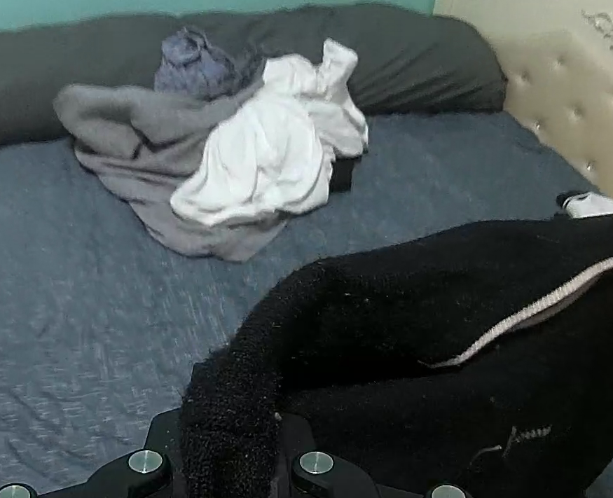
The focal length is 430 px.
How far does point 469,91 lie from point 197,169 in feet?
2.61

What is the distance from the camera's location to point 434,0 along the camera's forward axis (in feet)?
4.13

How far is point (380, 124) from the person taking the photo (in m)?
0.99

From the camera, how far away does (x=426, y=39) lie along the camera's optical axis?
1013 mm

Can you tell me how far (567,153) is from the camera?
101.6 cm

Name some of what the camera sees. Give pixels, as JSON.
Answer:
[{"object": "black garment", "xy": [471, 331]}, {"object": "cream headboard", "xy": [611, 114]}]

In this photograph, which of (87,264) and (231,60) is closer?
(87,264)

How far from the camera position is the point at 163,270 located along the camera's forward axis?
547 mm

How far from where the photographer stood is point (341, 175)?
30.15 inches

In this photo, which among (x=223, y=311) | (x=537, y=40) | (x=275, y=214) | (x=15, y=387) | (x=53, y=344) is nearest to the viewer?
(x=15, y=387)

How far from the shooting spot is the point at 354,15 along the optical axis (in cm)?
101.3

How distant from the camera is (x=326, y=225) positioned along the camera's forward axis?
2.254 ft

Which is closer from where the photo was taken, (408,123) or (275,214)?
(275,214)

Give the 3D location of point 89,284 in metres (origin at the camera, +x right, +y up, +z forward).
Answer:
(-0.275, -0.046, 0.500)

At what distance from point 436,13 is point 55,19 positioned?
3.917 feet

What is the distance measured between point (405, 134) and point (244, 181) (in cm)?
49.2

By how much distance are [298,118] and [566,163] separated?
0.77 m

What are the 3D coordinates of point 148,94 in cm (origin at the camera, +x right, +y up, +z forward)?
(-25.2, 25.9, 64.4)
